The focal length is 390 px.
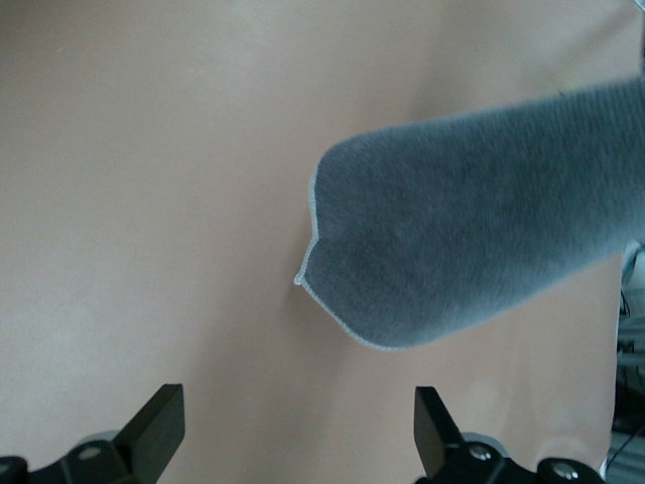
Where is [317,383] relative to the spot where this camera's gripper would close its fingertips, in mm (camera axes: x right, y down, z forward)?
(0, 114, 337)

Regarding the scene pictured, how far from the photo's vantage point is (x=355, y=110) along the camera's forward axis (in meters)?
0.63

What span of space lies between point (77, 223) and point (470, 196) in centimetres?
41.1

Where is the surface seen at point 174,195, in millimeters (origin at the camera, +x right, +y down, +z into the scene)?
(-186, -63, 481)

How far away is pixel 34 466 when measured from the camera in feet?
1.21

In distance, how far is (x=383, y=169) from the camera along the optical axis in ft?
0.88

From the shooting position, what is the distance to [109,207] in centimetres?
44.8

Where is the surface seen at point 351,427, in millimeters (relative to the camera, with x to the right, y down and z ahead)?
(33, 235, 506)

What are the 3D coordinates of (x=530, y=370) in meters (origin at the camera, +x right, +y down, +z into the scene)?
(0.348, 0.211, 0.658)

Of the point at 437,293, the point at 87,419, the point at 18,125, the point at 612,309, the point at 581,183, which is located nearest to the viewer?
the point at 581,183

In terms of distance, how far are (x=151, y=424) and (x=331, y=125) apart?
0.54m

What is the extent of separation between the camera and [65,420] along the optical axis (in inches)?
15.21

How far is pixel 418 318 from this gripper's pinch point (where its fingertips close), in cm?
12.1

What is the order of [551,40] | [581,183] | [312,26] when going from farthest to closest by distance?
[551,40] → [312,26] → [581,183]

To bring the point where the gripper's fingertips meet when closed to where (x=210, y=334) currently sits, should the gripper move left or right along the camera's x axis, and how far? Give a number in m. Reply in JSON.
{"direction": "left", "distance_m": 0.126}

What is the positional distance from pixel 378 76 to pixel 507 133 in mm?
484

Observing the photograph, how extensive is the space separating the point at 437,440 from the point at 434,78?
729mm

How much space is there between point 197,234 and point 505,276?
0.36 m

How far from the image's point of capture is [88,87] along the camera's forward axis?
466 mm

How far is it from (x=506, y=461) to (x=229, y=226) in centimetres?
44.2

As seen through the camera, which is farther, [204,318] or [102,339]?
[204,318]

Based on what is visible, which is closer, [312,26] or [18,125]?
[18,125]

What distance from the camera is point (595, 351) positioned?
0.74 metres

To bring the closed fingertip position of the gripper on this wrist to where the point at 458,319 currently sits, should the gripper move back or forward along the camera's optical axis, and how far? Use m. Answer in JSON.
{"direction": "forward", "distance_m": 0.088}

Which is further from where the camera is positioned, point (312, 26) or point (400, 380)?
point (312, 26)

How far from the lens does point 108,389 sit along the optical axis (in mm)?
407

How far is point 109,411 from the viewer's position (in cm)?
40.3
